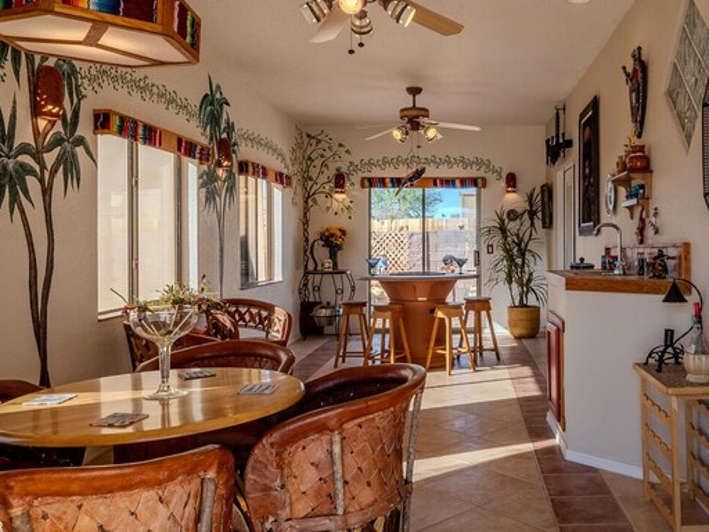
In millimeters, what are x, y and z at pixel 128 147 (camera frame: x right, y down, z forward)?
(-1589, -831, 4757)

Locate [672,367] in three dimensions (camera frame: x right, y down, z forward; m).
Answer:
(1.54, 0.49, 3.32)

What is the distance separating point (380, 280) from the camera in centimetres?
707

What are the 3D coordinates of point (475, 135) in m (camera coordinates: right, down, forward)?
(1.77, -1.91, 9.97)

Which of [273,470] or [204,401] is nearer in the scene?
[273,470]

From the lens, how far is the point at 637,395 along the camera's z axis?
3.74 m

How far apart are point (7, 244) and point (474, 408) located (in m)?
3.54

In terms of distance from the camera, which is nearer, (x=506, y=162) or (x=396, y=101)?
(x=396, y=101)

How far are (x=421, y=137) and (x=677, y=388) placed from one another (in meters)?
7.18

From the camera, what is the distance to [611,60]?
5.71 m

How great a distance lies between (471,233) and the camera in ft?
33.2

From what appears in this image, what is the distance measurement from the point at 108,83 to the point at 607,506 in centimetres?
378

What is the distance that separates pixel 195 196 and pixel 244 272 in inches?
63.7

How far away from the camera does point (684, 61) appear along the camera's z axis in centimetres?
378

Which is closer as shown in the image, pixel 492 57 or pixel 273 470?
pixel 273 470

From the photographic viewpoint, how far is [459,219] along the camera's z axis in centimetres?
1014

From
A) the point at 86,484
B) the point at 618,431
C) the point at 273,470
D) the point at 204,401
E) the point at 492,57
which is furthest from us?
the point at 492,57

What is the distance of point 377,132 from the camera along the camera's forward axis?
1008 cm

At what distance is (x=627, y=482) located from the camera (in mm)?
3643

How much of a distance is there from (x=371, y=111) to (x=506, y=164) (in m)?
2.35

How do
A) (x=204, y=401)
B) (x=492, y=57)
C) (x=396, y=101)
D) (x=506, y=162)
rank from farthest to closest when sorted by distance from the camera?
(x=506, y=162), (x=396, y=101), (x=492, y=57), (x=204, y=401)

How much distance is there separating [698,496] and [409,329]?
4076 mm

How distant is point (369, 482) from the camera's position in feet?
6.18
